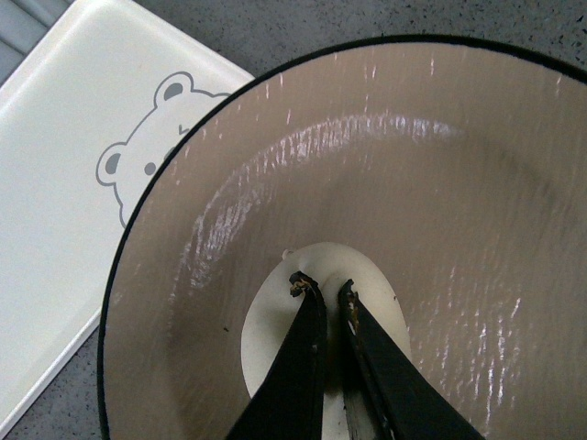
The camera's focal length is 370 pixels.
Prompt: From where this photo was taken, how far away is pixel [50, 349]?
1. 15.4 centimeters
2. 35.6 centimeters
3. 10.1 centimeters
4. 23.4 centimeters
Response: 4

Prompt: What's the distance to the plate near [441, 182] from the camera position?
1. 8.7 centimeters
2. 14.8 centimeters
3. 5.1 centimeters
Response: 2

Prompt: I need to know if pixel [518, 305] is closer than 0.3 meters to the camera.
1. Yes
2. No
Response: 1

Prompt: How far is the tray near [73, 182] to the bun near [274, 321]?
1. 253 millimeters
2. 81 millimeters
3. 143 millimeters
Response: 1

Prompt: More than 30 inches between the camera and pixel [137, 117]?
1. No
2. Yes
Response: 1

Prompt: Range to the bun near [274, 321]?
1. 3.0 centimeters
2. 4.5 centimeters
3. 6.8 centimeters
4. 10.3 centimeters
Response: 4

